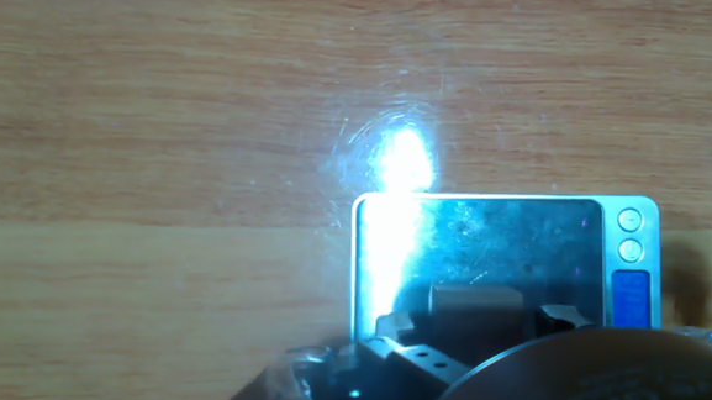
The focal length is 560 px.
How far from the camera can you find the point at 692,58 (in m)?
0.242

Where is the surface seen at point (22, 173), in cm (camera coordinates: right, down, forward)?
(-15.0, -1.2, 25.9)

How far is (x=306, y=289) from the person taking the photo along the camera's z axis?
24.8 cm

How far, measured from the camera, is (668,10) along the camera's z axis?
0.800ft

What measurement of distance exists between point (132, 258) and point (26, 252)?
4.8cm

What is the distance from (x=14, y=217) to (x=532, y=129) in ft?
0.773

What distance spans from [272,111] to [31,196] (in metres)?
0.115

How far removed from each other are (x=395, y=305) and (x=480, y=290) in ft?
0.154

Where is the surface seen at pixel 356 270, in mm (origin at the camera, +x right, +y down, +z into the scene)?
(0, 30, 235)

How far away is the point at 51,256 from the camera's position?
256 mm

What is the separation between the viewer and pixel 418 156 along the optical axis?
0.248 m

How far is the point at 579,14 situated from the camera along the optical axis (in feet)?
0.809

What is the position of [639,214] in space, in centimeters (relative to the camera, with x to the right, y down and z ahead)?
(11.7, 0.6, 22.7)

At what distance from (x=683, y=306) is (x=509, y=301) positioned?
103 millimetres

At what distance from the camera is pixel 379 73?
25.1 centimetres

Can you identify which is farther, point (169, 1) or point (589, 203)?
point (169, 1)

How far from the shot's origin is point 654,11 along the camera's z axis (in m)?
0.244

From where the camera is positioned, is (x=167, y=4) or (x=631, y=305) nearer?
(x=631, y=305)

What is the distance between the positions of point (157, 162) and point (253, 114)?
48 millimetres

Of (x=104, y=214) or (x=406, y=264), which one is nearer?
(x=406, y=264)

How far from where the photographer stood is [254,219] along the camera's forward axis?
0.824 ft
